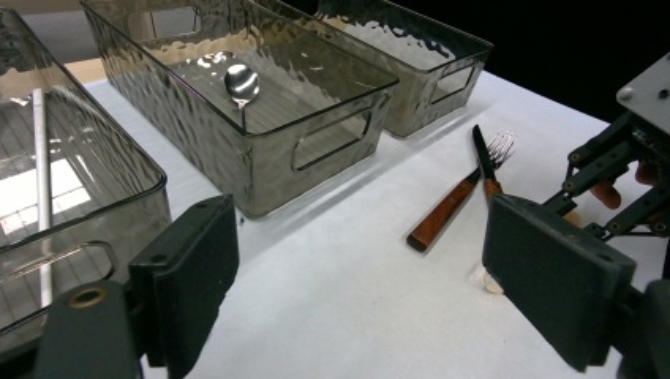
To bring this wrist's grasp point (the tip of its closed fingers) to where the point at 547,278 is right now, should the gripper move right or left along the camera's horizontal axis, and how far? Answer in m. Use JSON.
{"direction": "right", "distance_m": 0.037}

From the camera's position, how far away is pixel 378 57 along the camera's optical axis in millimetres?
329

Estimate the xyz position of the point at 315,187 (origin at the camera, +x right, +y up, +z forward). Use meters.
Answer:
(-0.016, 0.003, 0.288)

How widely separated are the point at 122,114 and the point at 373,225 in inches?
10.06

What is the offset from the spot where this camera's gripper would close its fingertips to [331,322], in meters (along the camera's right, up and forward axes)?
(-0.012, -0.072, 0.091)

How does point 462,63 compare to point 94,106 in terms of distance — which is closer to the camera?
point 94,106

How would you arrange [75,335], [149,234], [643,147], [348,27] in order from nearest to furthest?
1. [75,335]
2. [149,234]
3. [643,147]
4. [348,27]

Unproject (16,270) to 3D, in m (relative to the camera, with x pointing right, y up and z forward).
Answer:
(-0.125, -0.032, 0.133)

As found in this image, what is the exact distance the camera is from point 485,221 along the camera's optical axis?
0.948ft

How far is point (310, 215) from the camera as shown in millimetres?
264

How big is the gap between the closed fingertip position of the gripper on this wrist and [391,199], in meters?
0.182

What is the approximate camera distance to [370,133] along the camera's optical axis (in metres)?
0.301

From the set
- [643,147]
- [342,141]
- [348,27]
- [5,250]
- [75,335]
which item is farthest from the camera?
[348,27]

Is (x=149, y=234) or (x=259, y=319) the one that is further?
(x=259, y=319)

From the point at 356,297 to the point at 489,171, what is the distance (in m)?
0.194

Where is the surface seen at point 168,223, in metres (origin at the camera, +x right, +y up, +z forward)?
(-0.088, -0.018, 0.181)

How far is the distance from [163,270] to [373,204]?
232 mm

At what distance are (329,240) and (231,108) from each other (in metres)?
0.188

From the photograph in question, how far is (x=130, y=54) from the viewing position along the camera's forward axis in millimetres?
277

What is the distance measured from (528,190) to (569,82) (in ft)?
1.641

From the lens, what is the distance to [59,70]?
0.763 feet

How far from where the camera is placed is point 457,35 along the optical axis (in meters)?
0.417

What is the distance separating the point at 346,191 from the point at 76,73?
0.360 meters

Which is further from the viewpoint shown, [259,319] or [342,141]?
[342,141]

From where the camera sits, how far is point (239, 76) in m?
0.352

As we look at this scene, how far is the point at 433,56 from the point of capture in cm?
44.9

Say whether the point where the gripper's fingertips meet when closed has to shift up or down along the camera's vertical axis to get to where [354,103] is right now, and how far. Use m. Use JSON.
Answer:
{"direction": "up", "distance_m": 0.071}
